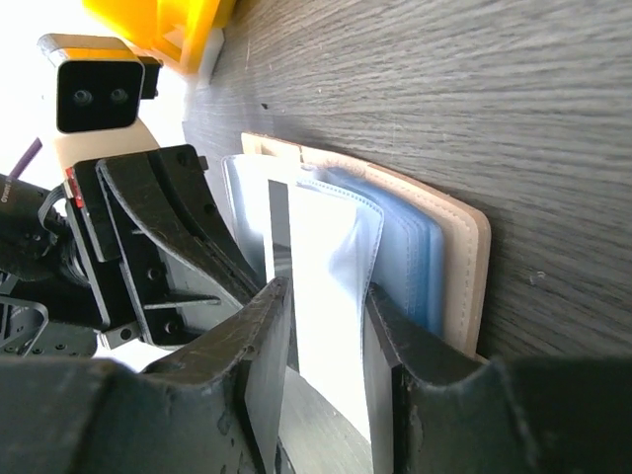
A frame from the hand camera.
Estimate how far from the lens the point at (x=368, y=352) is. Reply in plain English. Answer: Close to 11.3 centimetres.
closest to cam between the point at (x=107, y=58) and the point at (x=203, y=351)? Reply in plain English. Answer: Should be the point at (x=203, y=351).
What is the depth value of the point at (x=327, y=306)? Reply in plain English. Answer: I'd estimate 15.6 centimetres.
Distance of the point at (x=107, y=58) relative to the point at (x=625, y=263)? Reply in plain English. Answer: My estimate is 22.8 centimetres.
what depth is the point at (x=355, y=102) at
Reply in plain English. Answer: Roughly 14.6 centimetres from the viewpoint.
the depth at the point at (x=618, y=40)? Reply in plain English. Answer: It's roughly 6.4 centimetres from the lens.
